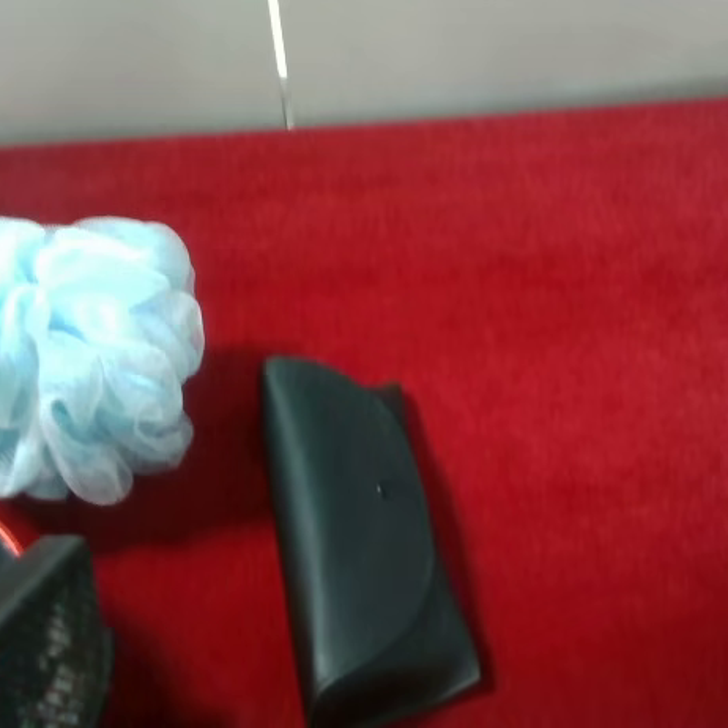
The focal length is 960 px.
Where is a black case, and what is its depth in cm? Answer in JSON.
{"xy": [383, 645], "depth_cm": 36.2}
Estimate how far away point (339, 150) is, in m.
0.633
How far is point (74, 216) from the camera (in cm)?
58.6
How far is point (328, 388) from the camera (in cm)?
44.4
